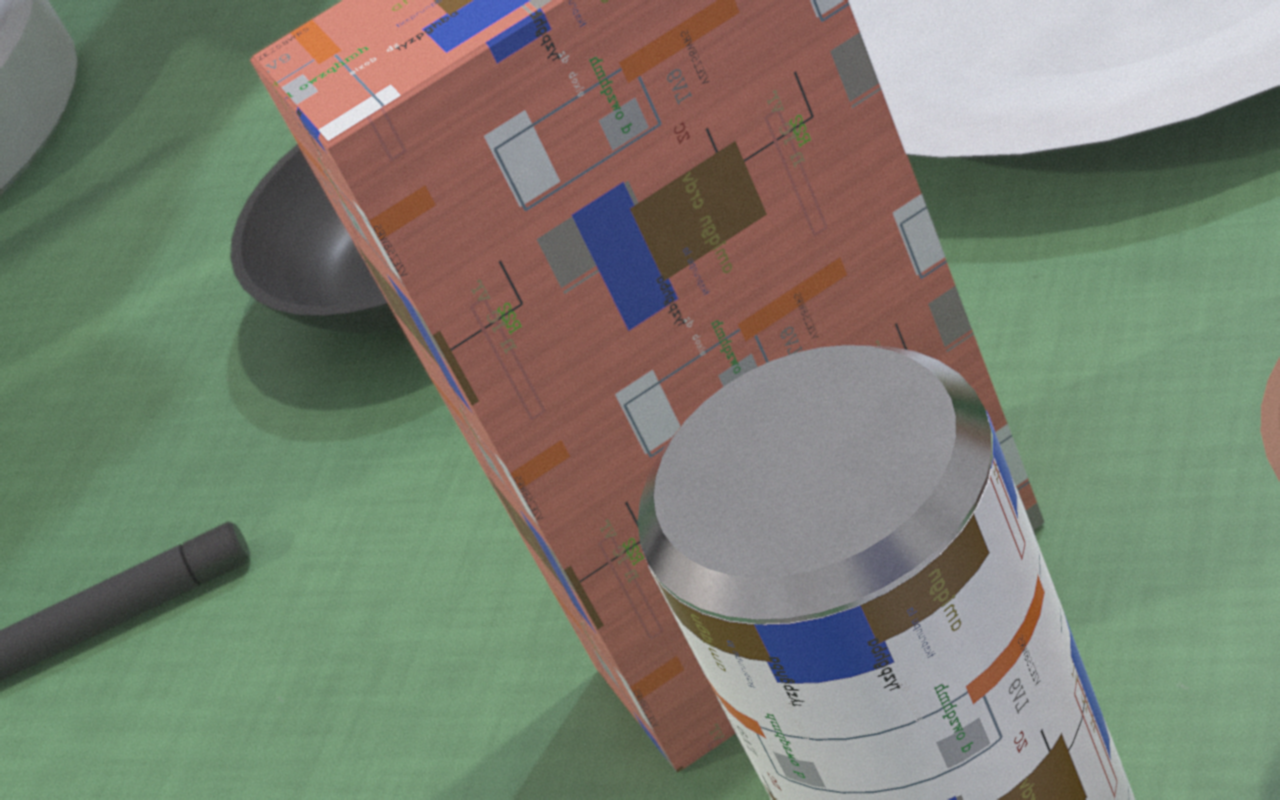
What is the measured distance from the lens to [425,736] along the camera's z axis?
1.814 feet

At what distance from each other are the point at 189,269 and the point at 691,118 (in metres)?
0.299

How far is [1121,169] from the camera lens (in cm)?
60.4

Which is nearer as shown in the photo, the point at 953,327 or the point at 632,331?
the point at 632,331

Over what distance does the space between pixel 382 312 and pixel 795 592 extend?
0.288 m

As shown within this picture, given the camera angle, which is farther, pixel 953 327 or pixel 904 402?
pixel 953 327

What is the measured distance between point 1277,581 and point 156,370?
311mm

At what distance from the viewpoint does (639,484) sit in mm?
479

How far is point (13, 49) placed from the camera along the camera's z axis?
77.3cm

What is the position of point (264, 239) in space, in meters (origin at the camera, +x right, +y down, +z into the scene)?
(-0.097, -0.041, 0.673)

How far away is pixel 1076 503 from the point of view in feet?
1.752

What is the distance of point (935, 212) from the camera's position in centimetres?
61.7

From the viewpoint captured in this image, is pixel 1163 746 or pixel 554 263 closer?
pixel 554 263

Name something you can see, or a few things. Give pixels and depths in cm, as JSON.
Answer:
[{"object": "box", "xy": [619, 253], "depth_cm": 45.2}]

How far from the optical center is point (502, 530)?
1.939 feet

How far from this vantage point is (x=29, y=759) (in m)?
0.593

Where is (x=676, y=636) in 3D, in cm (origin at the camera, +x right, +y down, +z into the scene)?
(0.7, 4.5, 50.1)

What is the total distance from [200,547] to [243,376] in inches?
2.86
